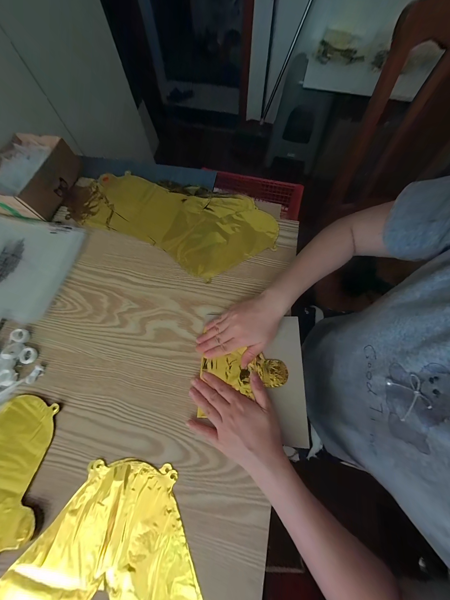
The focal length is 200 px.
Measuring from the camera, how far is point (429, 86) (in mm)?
581

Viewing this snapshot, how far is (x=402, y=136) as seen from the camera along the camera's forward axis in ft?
2.36

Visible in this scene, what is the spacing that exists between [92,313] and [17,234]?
259mm

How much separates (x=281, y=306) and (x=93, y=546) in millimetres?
407

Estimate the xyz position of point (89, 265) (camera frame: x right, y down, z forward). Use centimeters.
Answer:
(-27.9, -7.0, 40.9)

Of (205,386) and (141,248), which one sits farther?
(141,248)

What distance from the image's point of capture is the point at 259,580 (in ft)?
0.80

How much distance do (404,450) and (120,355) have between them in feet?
1.28

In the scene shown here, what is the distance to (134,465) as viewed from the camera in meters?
0.29

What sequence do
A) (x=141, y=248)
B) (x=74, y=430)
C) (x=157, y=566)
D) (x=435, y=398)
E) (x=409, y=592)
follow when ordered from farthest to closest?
(x=141, y=248) → (x=74, y=430) → (x=157, y=566) → (x=409, y=592) → (x=435, y=398)

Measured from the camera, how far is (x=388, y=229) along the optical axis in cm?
27.7

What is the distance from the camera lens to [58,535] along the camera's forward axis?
10.28 inches

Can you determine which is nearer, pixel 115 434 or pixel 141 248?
pixel 115 434

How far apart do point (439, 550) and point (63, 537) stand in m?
0.42

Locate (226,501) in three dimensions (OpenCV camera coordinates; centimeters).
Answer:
(0.2, 27.4, 27.1)

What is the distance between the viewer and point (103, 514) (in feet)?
0.88

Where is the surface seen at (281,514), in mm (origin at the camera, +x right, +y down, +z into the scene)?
(67, 254, 235)

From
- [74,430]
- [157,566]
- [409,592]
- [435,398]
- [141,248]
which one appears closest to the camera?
[435,398]

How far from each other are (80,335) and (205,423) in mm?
266

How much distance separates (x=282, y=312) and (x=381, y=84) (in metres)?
0.80

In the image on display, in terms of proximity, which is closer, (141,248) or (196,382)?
(196,382)

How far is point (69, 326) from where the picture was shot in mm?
365

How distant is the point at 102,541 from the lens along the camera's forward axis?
0.26 metres
